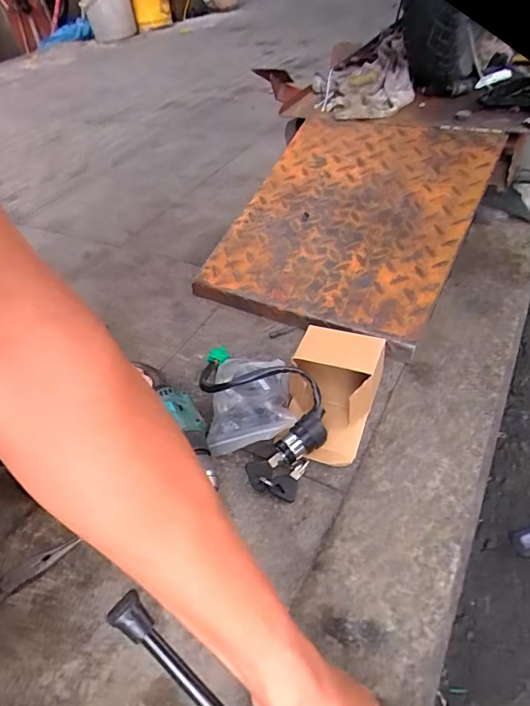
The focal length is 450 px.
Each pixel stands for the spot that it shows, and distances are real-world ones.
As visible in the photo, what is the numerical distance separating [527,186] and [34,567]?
0.960m

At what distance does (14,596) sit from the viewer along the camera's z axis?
42.5 cm

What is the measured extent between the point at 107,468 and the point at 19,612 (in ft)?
1.048

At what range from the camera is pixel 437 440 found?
1.642 feet

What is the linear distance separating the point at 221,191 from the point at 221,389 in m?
0.646

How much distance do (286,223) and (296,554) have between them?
0.508 m

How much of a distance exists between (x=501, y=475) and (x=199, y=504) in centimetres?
42.2

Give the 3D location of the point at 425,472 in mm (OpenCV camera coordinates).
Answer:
(171, 127, 473)

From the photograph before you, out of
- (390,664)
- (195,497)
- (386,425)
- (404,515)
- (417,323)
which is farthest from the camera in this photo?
(417,323)

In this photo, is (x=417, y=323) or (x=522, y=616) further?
(x=417, y=323)

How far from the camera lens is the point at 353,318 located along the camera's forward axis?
620 millimetres

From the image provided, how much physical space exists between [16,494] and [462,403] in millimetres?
525

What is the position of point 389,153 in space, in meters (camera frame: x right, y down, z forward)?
(0.220, -0.353, 0.789)

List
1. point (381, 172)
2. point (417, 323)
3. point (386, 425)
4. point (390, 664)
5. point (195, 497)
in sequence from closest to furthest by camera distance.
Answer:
point (195, 497), point (390, 664), point (386, 425), point (417, 323), point (381, 172)

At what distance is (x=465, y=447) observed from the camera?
1.600 feet

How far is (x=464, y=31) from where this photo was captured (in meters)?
0.880

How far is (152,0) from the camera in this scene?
7.354 ft

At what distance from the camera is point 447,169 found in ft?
2.344

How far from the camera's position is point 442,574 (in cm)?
40.0

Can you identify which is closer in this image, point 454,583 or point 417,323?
point 454,583

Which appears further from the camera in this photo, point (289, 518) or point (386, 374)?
point (386, 374)

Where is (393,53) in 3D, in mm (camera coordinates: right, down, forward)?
(292, -683, 1017)

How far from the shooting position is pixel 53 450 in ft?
0.662
